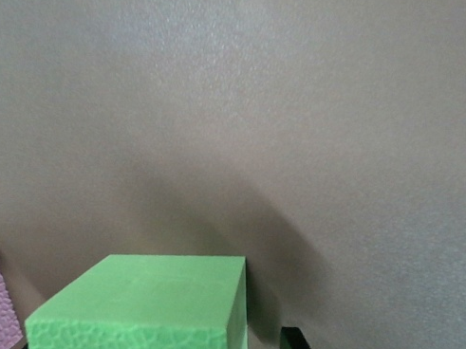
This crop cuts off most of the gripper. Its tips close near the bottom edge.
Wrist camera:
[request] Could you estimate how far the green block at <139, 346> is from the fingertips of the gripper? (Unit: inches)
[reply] The green block at <139, 346> is 2.7in away.
